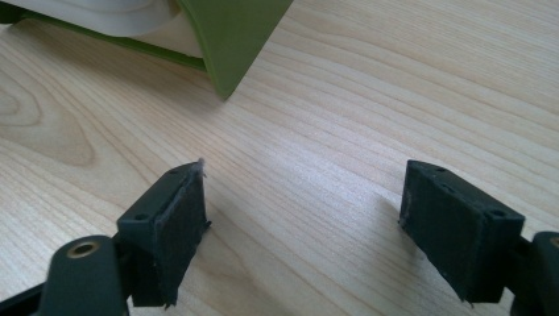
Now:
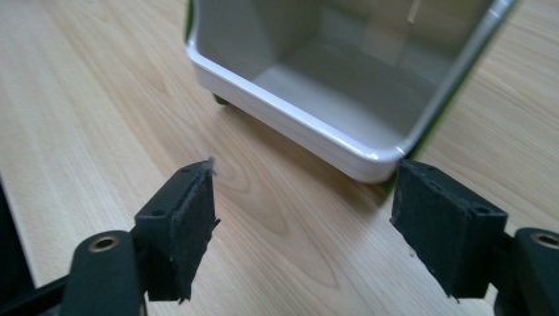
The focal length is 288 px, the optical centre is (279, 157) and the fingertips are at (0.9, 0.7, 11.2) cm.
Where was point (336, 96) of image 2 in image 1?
out of view
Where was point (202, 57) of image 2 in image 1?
out of view
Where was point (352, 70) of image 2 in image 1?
out of view
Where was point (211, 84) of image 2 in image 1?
out of view
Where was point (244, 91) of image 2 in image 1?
out of view
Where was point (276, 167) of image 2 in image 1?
[81, 86]
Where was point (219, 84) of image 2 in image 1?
out of view
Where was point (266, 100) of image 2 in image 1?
out of view
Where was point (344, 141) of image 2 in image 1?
out of view
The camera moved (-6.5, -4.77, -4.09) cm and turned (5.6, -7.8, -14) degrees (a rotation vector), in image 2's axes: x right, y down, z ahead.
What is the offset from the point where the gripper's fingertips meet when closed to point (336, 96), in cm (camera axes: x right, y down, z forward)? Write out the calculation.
In image 1: out of view, so can't triangulate
Estimated depth ≈ 22.7 cm
Right of the camera = (x − centre x) × depth / focal length = (336 − 279) × 22.7 / 288 = 4.5 cm
Down from the camera = (y − centre y) × depth / focal length = (96 − 157) × 22.7 / 288 = -4.8 cm
From the fingertips = (right, down, depth) − fingertips = (4.5, -4.8, 22.7) − (0.9, 0.7, 11.2) = (3.6, -5.5, 11.5) cm
Between the fingers? no
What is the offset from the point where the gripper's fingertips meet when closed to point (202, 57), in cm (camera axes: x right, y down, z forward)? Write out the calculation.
In image 1: out of view, so can't triangulate
Estimated depth ≈ 16.2 cm
Right of the camera = (x − centre x) × depth / focal length = (202 − 279) × 16.2 / 288 = -4.3 cm
Down from the camera = (y − centre y) × depth / focal length = (57 − 157) × 16.2 / 288 = -5.6 cm
From the fingertips = (right, down, depth) − fingertips = (-4.3, -5.6, 16.2) − (0.9, 0.7, 11.2) = (-5.2, -6.3, 5.0) cm
Between the fingers? no
